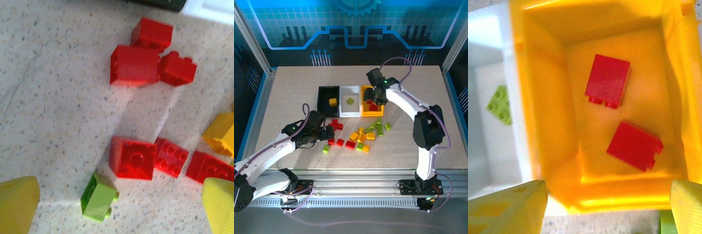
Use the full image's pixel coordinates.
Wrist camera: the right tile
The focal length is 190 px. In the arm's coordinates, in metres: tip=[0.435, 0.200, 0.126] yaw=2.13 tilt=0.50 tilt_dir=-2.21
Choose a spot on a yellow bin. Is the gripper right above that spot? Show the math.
Yellow bin: pixel (694, 97)
Where the gripper would land: (624, 158)
Error right in the picture ≈ 0.048 m
Error up in the picture ≈ 0.047 m
Picture right, in the arm's axes = (cos(yaw), sin(yaw)) = (cos(2.13), sin(2.13)) = (-0.531, 0.848)
Picture up, in the arm's axes = (-sin(yaw), cos(yaw)) = (-0.848, -0.531)
Move = error right * picture right + error up * picture up = 0.048 * (-0.531, 0.848) + 0.047 * (-0.848, -0.531) = (-0.065, 0.016) m
Target = tip + move = (0.435, 0.200) + (-0.065, 0.016) = (0.370, 0.216) m
Length of the move = sqrt((-0.065)^2 + 0.016^2) = 0.067 m
Lined up (within 0.02 m)? 0.067 >= 0.02, so no
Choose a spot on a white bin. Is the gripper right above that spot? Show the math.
White bin: pixel (477, 48)
Where the gripper would land: (624, 158)
Error right in the picture ≈ -0.137 m
Error up in the picture ≈ 0.103 m
Picture right, in the arm's axes = (cos(yaw), sin(yaw)) = (cos(2.13), sin(2.13)) = (-0.531, 0.848)
Picture up, in the arm's axes = (-sin(yaw), cos(yaw)) = (-0.848, -0.531)
Move = error right * picture right + error up * picture up = -0.137 * (-0.531, 0.848) + 0.103 * (-0.848, -0.531) = (-0.015, -0.171) m
Target = tip + move = (0.435, 0.200) + (-0.015, -0.171) = (0.420, 0.029) m
Length of the move = sqrt((-0.015)^2 + (-0.171)^2) = 0.172 m
Lined up (within 0.02 m)? 0.172 >= 0.02, so no
